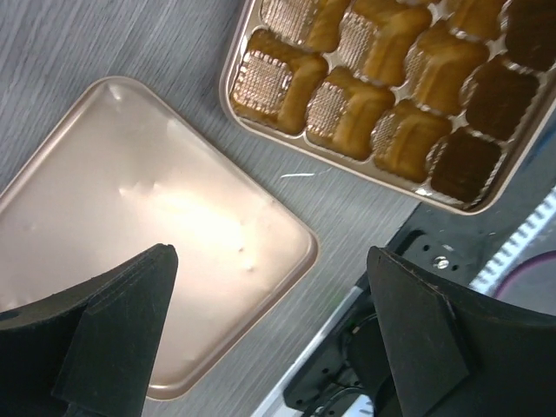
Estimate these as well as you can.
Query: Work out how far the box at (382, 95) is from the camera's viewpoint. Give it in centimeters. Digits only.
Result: 22.1
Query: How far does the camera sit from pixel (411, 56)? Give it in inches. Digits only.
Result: 8.5
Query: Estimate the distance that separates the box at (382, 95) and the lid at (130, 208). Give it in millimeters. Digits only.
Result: 179
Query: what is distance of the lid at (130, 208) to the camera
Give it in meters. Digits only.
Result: 0.221
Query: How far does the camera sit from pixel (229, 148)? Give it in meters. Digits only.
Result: 0.223
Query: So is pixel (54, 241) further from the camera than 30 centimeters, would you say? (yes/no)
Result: No
